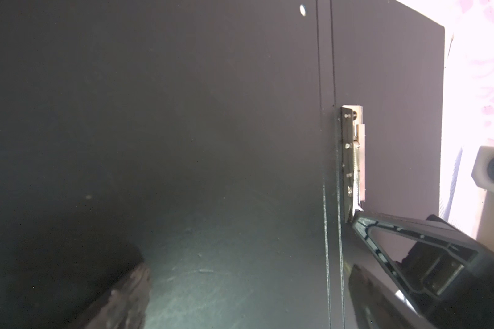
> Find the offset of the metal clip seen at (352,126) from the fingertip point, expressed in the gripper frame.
9.4 centimeters right, 2.9 centimeters up, 11.0 centimeters forward
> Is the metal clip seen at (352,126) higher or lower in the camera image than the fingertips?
higher
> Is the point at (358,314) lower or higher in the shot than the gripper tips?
lower
